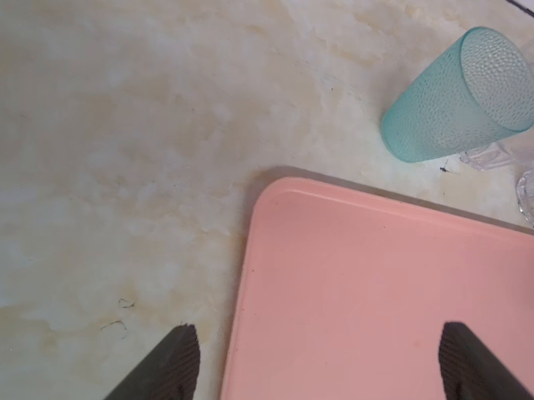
### How far in the gripper's pointing direction does the teal tumbler @ 470,101 lie beyond the fingertips?
The teal tumbler @ 470,101: 15.9 cm.

### The distance from the gripper fingertips to the pink tray @ 363,269 is what?
Estimated at 19.5 cm.

### Distance and direction, both horizontal and vertical, from the gripper's aim to the teal tumbler @ 470,101?
10.8 cm to the right and 1.4 cm up should do it.

